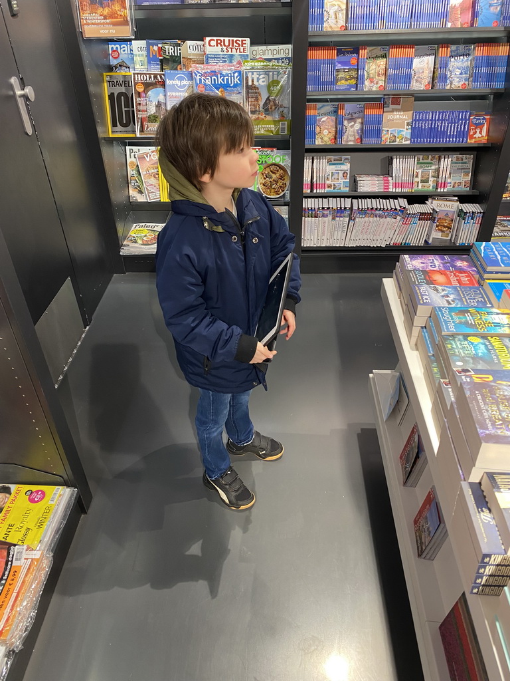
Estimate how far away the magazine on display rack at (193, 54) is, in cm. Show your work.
Opposite edges: (190, 41), (190, 70)
Real size ≈ 18.0 cm
Size in the image = 70 - 41 = 29 px
Focal length ≈ 470 px
Distance = focal length × real size / size in the image = 470 × 18.0 / 29 = 291.7 cm
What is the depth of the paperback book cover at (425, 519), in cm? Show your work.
Opposite edges: (431, 489), (418, 557)
Real size ≈ 21.8 cm
Size in the image = √((431 - 418)² + (557 - 489)²) = 69 px
Distance = focal length × real size / size in the image = 470 × 21.8 / 69 = 148.5 cm
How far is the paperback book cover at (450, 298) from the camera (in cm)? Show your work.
Opposite edges: (410, 301), (490, 301)
Real size ≈ 25.5 cm
Size in the image = 490 - 410 = 80 px
Distance = focal length × real size / size in the image = 470 × 25.5 / 80 = 149.8 cm
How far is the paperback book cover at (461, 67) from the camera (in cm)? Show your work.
Opposite edges: (461, 44), (458, 89)
Real size ≈ 27.0 cm
Size in the image = √((461 - 458)² + (89 - 44)²) = 45 px
Distance = focal length × real size / size in the image = 470 × 27.0 / 45 = 282.0 cm
